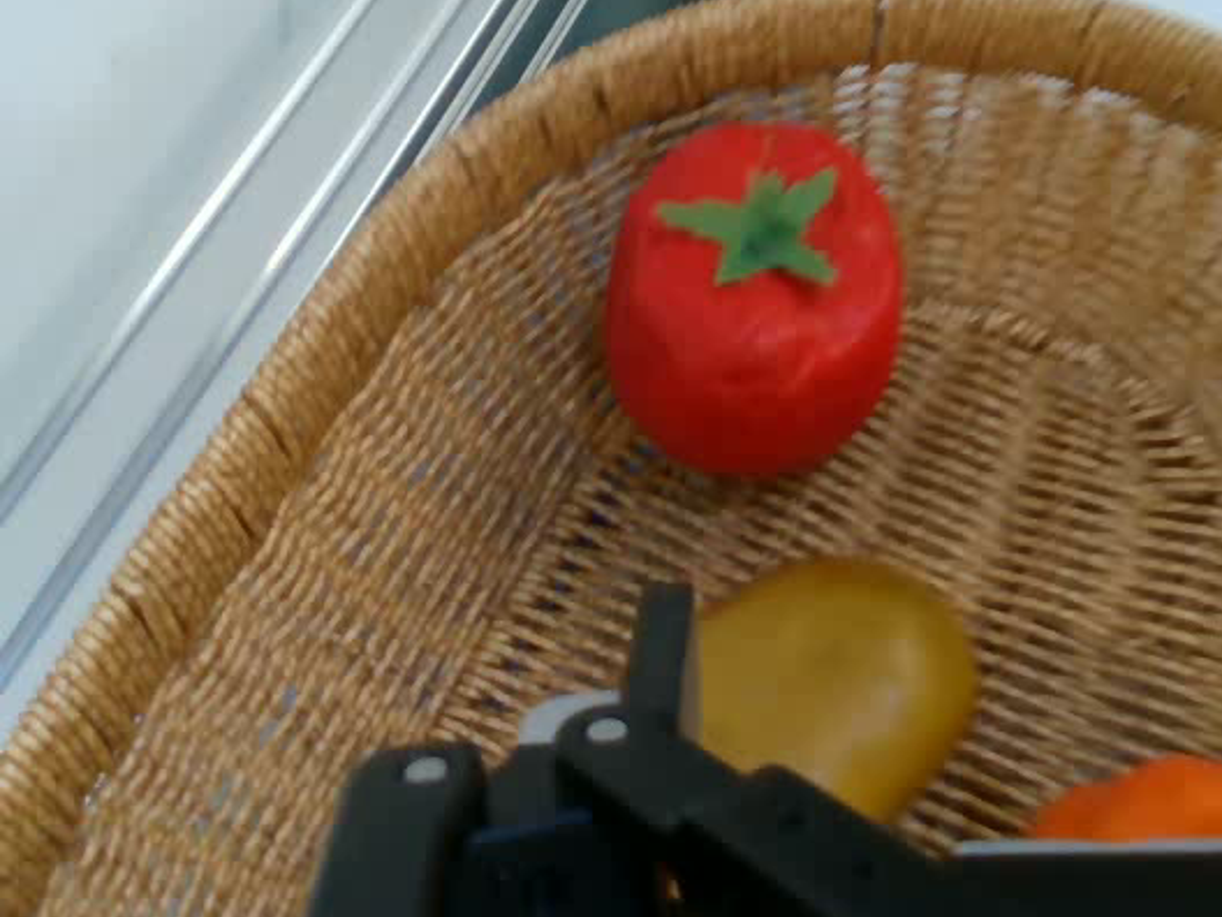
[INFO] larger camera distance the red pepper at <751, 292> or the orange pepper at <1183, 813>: the red pepper
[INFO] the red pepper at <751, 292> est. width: 62 mm
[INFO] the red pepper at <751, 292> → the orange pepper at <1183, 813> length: 125 mm
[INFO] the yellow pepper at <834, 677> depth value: 254 mm
